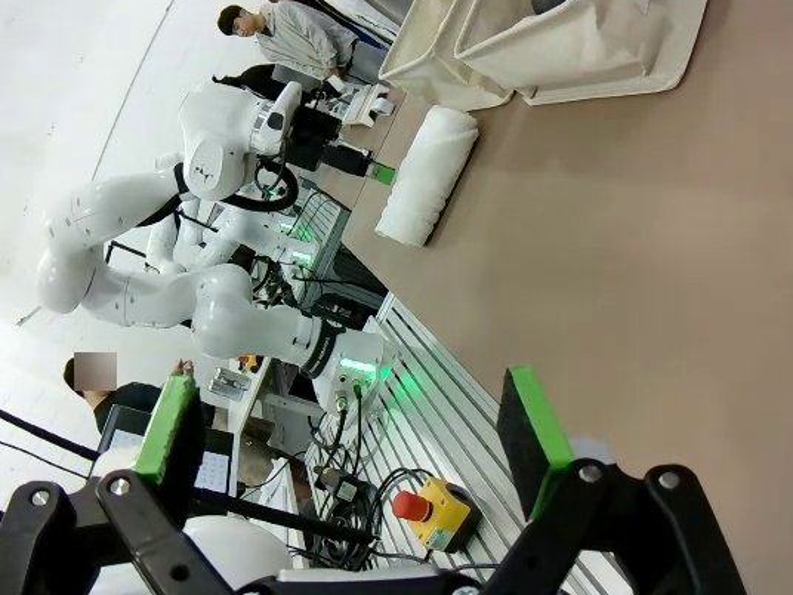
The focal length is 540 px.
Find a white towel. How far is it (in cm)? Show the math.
Pixel: (428, 173)
Endpoints: (394, 240), (459, 112)
Apparent size = √((459 - 394)² + (240 - 112)²) = 144 px
Real size ≈ 20.5 cm
Depth = focal length × real size / apparent size = 540 × 20.5 / 144 = 76.9 cm
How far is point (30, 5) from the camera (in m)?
3.62
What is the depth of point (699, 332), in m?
0.30
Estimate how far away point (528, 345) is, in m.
0.47
